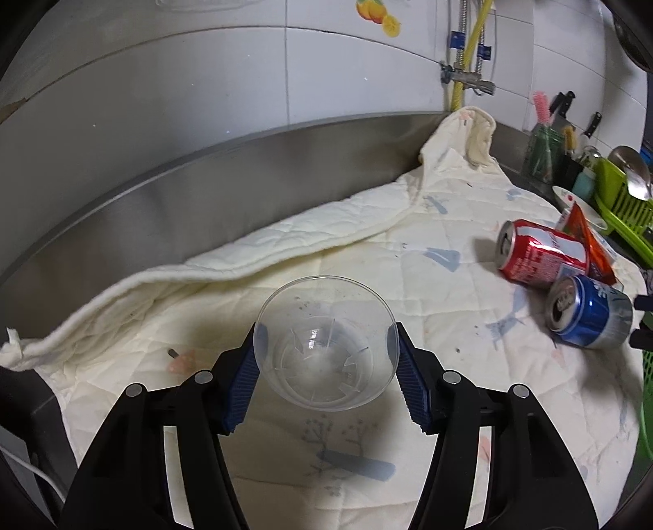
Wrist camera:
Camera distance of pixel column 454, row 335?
7.0 in

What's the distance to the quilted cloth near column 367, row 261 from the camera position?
9.4 in

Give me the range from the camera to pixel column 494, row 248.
10.3 in

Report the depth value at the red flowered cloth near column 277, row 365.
The camera can't see the red flowered cloth from here.

